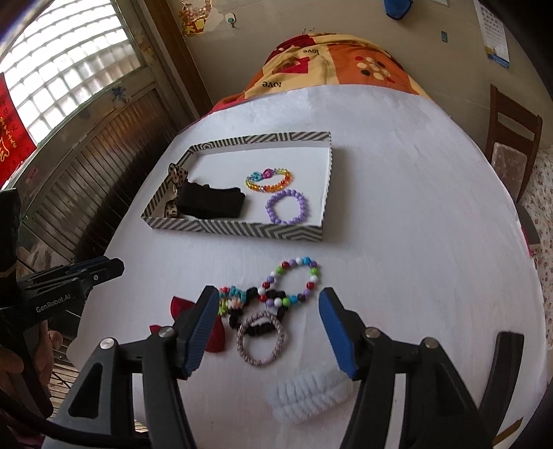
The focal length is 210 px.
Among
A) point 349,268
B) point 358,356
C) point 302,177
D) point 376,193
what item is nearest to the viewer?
point 358,356

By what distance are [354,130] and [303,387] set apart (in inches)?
18.00

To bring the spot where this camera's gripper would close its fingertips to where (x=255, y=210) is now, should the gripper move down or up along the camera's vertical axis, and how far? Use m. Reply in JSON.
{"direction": "up", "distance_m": 0.077}

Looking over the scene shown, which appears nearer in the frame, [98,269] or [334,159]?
[98,269]

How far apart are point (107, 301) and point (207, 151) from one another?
0.40 meters

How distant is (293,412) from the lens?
14.2 cm

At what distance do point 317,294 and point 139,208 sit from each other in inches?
16.83

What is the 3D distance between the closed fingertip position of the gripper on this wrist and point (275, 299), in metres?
0.10

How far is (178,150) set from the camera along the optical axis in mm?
530

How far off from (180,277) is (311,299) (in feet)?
0.63

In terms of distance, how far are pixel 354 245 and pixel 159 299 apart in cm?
28.9

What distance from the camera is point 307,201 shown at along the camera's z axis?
0.31m

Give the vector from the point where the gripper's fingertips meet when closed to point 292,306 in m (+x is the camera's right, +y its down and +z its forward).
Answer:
(0.028, 0.044, 0.104)

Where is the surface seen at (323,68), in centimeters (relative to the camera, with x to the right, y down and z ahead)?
(15.7, -46.6, 43.5)

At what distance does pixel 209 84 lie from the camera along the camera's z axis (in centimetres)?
73.1

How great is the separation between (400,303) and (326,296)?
0.16 metres

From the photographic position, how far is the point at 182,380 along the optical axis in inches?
8.07

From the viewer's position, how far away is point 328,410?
0.16 metres

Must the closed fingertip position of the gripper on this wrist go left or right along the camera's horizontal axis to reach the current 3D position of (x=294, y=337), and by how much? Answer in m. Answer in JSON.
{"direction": "right", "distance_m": 0.029}

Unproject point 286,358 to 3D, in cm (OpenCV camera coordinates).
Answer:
(2.1, 13.2, 20.1)

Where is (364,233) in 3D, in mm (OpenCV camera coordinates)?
(130, -3, 261)

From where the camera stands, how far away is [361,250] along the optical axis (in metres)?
0.25

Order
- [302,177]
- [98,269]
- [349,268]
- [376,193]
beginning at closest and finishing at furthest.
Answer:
[98,269]
[349,268]
[376,193]
[302,177]

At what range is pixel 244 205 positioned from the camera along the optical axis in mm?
342

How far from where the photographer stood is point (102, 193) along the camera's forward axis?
17.76 inches

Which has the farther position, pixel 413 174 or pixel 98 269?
pixel 413 174

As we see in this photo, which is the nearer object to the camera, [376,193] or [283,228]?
[283,228]
